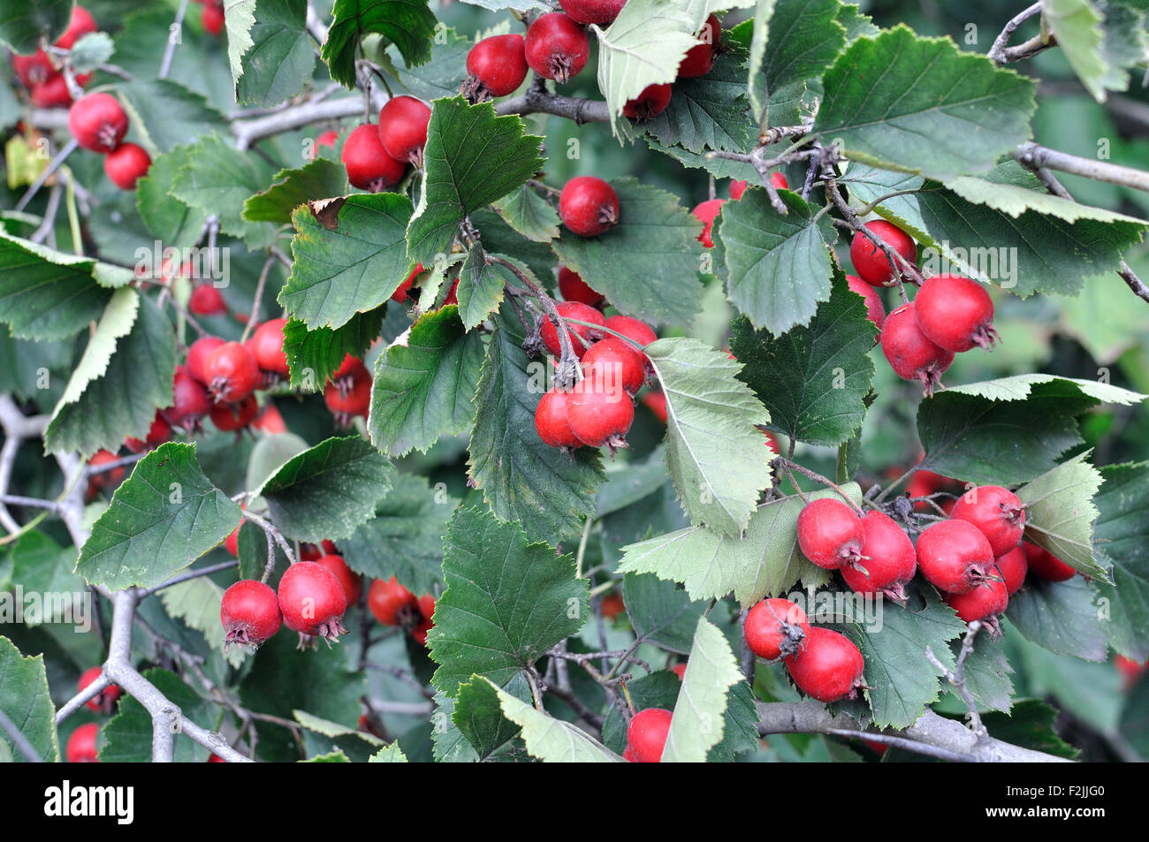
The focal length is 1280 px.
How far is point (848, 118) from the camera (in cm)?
22.6
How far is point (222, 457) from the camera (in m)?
0.37
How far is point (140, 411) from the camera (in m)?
0.31
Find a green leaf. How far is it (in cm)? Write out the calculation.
Pixel: (521, 448)
Endpoints: (498, 320), (558, 538)
Apparent span = √((558 − 498)² + (538 − 320)²) = 226 px
Real span ≈ 4.4 cm
Depth = focal length × real span ÷ apparent span = 1280 × 4.4 ÷ 226 = 24.9 cm
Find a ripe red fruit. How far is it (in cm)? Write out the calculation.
Pixel: (912, 349)
Endpoints: (888, 314), (935, 383)
Apparent span = √((935 − 888)² + (383 − 314)²) = 83 px
Real span ≈ 1.6 cm
Depth = focal length × real span ÷ apparent span = 1280 × 1.6 ÷ 83 = 24.7 cm
